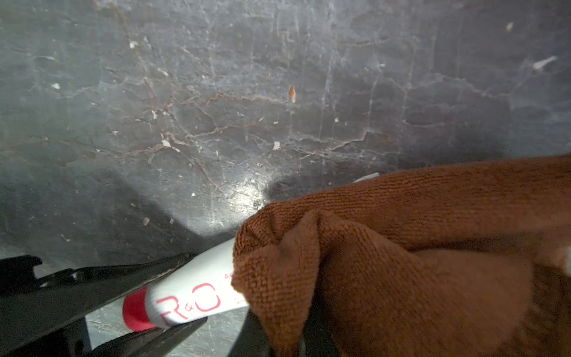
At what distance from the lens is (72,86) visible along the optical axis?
114 mm

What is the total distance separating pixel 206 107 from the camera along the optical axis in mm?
106

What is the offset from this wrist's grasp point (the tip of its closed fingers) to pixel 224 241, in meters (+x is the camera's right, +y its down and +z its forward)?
(-0.037, -0.011, 0.032)

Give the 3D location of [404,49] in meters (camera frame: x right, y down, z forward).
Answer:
(0.053, -0.050, 0.086)

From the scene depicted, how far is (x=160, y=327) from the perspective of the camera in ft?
0.370

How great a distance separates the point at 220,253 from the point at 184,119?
7.2cm

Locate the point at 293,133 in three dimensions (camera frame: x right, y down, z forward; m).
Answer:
(0.006, -0.020, 0.102)

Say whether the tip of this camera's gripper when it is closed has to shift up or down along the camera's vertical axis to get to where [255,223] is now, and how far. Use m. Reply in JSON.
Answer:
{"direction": "up", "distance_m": 0.030}

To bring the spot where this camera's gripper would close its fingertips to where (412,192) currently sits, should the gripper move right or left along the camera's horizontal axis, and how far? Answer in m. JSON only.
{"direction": "right", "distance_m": 0.059}

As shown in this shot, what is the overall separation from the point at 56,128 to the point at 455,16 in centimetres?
21.7

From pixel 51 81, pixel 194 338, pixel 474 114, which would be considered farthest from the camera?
pixel 194 338

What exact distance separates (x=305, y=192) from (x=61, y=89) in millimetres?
152

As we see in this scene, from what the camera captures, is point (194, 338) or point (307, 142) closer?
point (307, 142)

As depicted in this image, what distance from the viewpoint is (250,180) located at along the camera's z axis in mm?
113

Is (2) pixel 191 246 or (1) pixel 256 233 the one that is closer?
(1) pixel 256 233

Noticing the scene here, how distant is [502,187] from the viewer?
0.082 m

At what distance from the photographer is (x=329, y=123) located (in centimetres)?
9.8

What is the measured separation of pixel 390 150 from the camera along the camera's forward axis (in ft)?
0.320

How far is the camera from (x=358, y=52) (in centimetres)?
8.9

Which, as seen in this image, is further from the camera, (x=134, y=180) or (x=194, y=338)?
(x=194, y=338)

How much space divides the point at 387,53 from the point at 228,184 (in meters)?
0.098

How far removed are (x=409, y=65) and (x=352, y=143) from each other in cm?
3.8

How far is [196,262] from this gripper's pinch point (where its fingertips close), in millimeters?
52

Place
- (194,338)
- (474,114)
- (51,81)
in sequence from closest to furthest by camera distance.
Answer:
(474,114)
(51,81)
(194,338)

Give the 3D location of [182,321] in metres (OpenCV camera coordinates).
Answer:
(-0.055, 0.075, 0.110)

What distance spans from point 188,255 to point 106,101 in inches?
3.79

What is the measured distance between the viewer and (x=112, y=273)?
0.109m
